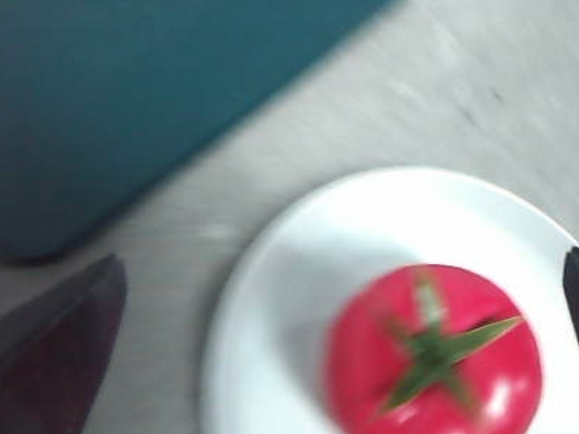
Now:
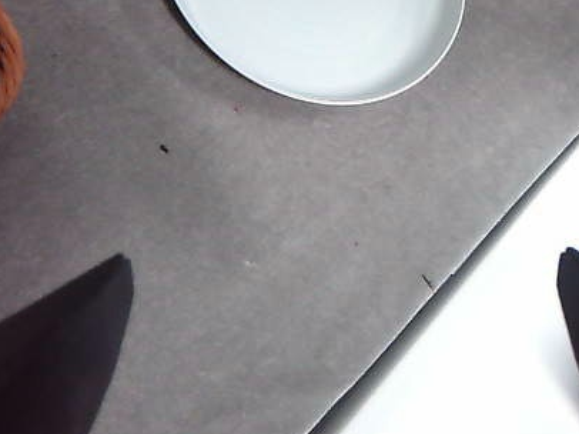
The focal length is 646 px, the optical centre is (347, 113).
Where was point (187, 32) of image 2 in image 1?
out of view
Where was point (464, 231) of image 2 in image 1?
out of view
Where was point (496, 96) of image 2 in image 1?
out of view
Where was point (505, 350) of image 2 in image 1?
out of view
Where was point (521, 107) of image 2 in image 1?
out of view
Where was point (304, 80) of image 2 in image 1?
out of view
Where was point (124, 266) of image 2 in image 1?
on the gripper
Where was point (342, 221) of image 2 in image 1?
out of view
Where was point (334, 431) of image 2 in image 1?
out of view
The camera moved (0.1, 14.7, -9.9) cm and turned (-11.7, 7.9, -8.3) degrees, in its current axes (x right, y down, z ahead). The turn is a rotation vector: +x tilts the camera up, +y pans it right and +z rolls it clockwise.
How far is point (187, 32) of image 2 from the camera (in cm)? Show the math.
Same point in image 1: out of view, so can't triangulate
Estimated depth: about 35.4 cm
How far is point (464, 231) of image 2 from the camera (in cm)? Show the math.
Same point in image 1: out of view, so can't triangulate
Estimated depth: about 37.7 cm
